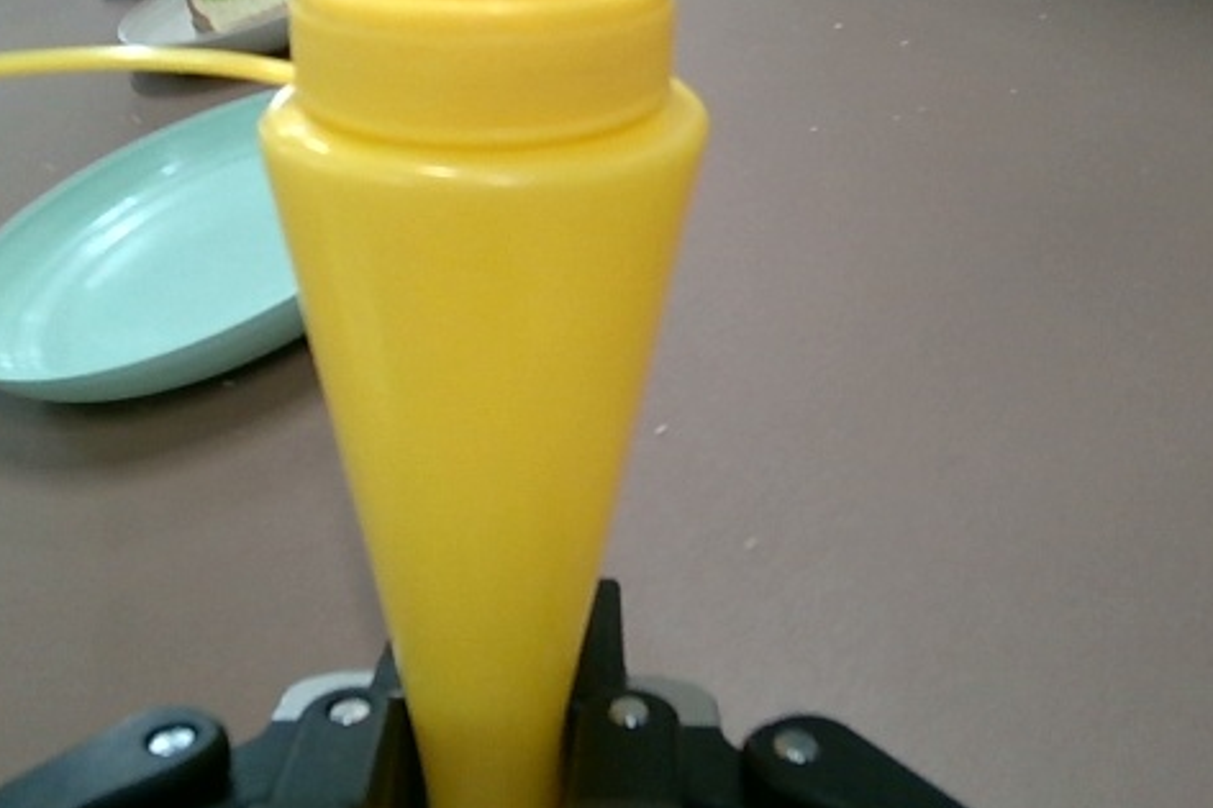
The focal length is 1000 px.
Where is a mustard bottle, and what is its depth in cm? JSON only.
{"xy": [485, 134], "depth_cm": 8.0}
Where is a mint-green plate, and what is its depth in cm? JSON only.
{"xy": [144, 280], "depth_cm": 37.9}
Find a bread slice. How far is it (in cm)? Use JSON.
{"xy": [234, 11], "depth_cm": 62.2}
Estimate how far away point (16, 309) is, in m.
0.373
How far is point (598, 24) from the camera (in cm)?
8.0
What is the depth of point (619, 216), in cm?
8.5
